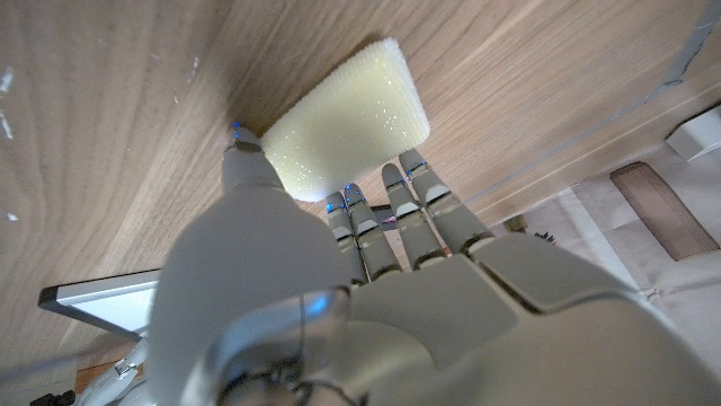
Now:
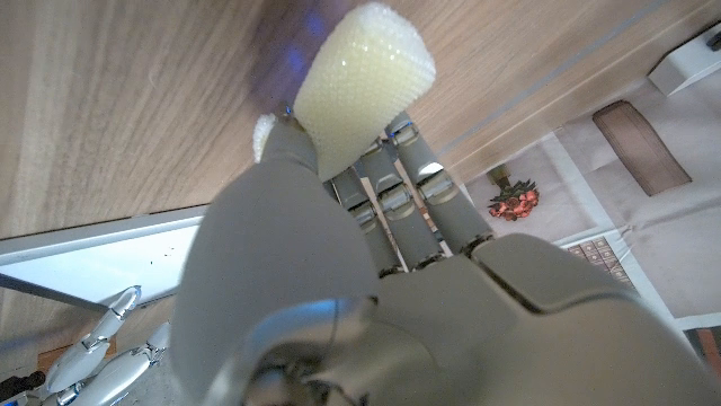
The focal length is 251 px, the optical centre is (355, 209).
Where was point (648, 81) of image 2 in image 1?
[666, 145]
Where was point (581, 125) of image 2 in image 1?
[599, 183]
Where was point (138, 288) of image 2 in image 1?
hidden
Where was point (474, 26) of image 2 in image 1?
[476, 125]
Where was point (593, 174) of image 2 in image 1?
[613, 232]
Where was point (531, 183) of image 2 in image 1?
[549, 236]
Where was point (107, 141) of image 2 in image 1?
[176, 218]
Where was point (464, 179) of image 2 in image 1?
hidden
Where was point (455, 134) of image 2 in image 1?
[467, 195]
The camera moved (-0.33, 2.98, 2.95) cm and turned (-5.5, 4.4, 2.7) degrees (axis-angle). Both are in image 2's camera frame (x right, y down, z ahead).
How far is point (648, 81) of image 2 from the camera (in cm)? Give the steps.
Same point in image 1: (666, 145)
Lens distortion: small, but non-square pixels can throw off triangulation
Depth ~ 39.8 cm
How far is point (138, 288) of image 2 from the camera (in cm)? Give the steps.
Same point in image 1: hidden, so can't triangulate
Depth ~ 31.4 cm
